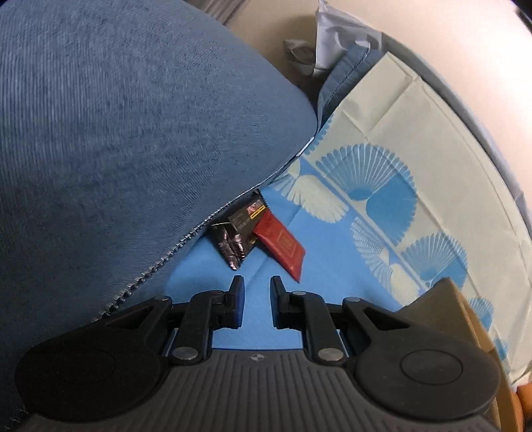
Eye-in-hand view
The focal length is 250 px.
Input: What depth would a depth sensor at the camera report for the red packet?
Output: 0.287 m
Input: What length does the red packet have?
Output: 0.076 m
Input: Depth of the cardboard box from the viewer?
Output: 0.237 m
